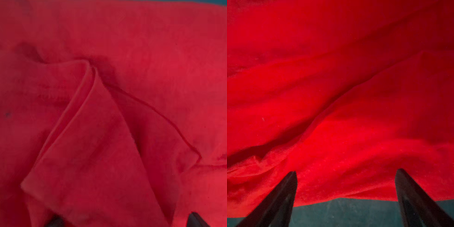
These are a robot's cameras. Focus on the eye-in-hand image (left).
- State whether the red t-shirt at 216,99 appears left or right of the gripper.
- right
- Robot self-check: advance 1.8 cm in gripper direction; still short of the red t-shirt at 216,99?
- yes
